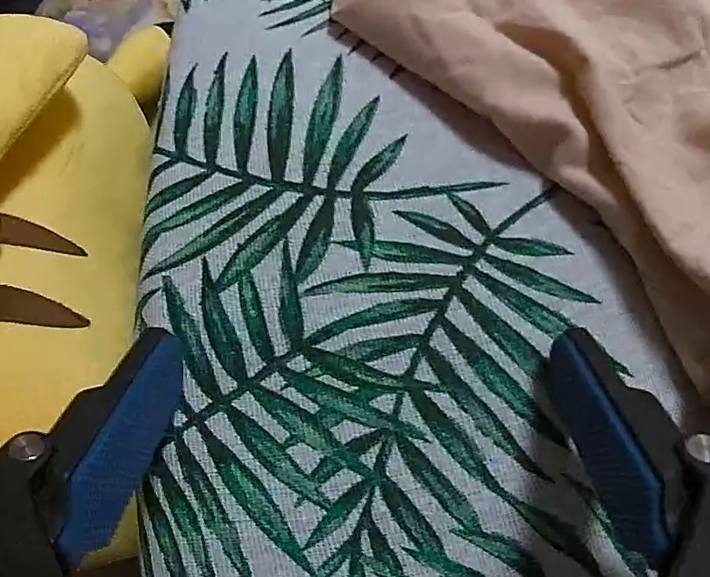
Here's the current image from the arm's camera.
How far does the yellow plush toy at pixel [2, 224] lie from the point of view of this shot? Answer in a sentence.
The camera sees the yellow plush toy at pixel [2, 224] at a depth of 24.7 cm.
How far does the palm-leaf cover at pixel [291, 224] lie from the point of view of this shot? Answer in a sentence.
The camera sees the palm-leaf cover at pixel [291, 224] at a depth of 13.5 cm.
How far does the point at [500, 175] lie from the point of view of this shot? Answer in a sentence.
The camera sees the point at [500, 175] at a depth of 14.2 cm.
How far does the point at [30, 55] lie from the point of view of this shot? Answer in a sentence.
The camera sees the point at [30, 55] at a depth of 26.1 cm.
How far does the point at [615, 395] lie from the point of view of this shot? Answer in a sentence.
The camera sees the point at [615, 395] at a depth of 8.8 cm.
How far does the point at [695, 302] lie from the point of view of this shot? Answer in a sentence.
The camera sees the point at [695, 302] at a depth of 11.5 cm.
